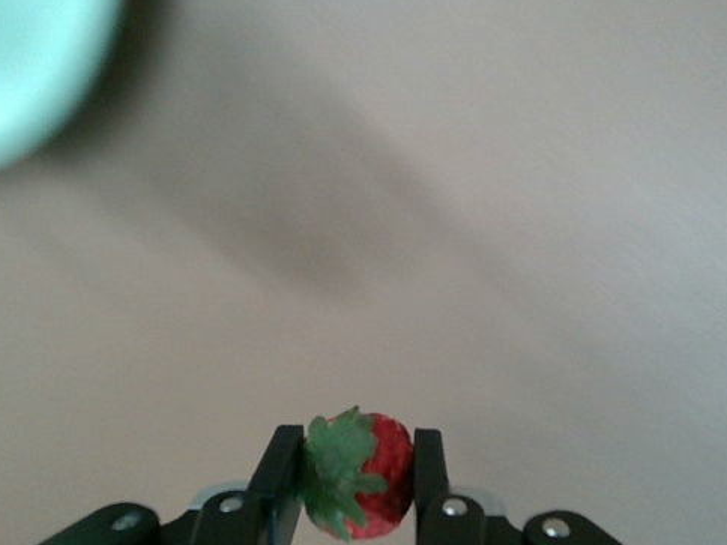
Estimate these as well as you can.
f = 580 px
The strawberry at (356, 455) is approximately 0.03 m in width.
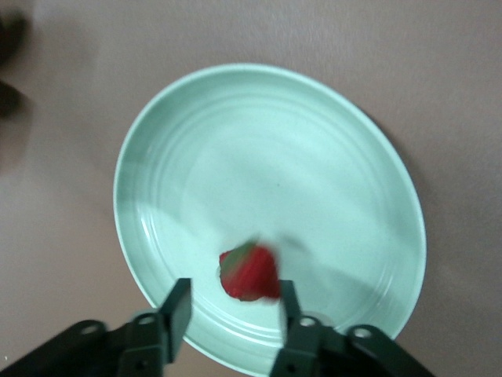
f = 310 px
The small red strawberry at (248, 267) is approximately 0.03 m in width.
